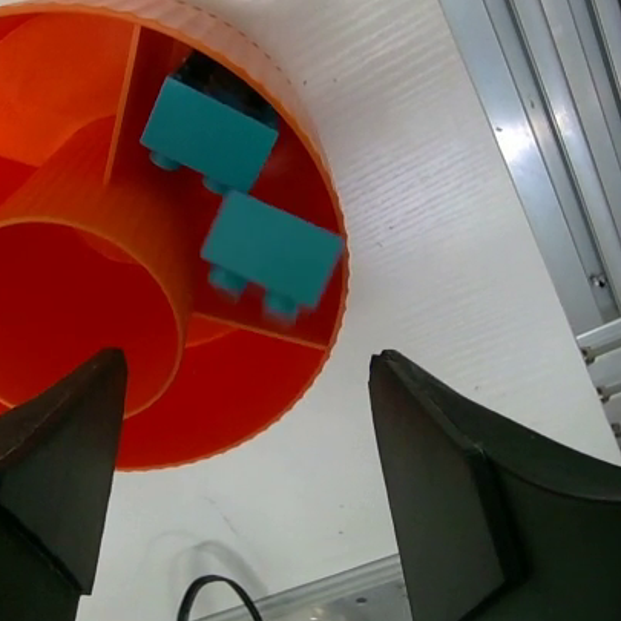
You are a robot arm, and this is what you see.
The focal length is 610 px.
Q: If the round orange container at (x=13, y=111) gets towed away from the middle of the image, which side goes last, right or left?
A: Right.
Q: After mirroring the image top-to-bottom, is the round orange container at (x=13, y=111) on the right or left side?
A: Left.
